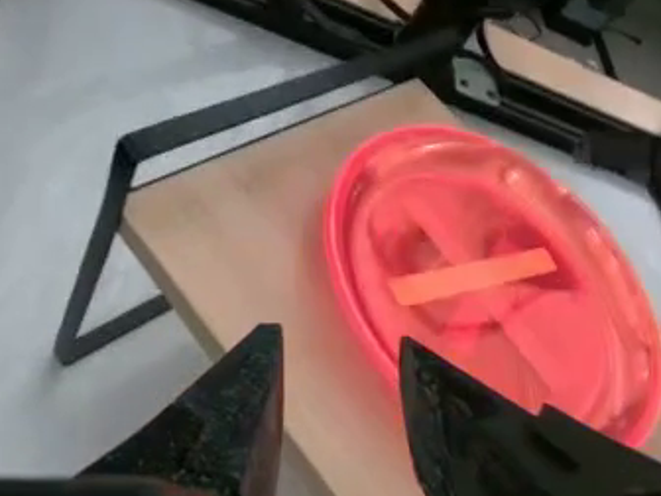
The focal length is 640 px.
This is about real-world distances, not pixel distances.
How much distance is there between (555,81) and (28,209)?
1.884ft

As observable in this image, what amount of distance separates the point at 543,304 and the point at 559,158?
393mm

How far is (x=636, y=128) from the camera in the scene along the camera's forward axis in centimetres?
72.0

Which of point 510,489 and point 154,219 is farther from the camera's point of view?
point 154,219

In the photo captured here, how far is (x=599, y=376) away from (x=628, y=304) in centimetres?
4.1

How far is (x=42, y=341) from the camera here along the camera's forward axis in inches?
12.88

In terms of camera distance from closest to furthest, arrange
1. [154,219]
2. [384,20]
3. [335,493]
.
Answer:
[335,493], [154,219], [384,20]

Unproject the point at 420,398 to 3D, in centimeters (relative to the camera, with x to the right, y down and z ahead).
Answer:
(1.2, 2.1, 9.1)

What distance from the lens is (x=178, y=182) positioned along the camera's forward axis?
0.239m

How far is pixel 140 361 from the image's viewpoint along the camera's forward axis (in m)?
0.347

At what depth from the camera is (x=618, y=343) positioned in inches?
10.82

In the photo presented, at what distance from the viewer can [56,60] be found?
437 millimetres

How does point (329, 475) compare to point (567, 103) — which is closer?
point (329, 475)

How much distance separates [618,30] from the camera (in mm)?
2938

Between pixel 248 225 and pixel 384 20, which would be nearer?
pixel 248 225

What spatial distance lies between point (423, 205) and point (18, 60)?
315 millimetres

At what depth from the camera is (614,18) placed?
2.707 metres

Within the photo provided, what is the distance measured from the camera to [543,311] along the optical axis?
0.278 m

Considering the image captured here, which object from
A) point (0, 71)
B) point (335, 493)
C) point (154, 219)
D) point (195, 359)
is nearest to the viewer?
point (335, 493)

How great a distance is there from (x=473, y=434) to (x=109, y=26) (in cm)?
48.7

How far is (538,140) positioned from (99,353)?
47.2 cm

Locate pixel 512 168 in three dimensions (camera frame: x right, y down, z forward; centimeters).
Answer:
(8.4, -3.8, 30.7)

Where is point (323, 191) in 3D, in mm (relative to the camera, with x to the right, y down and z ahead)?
(-4, -24, 269)
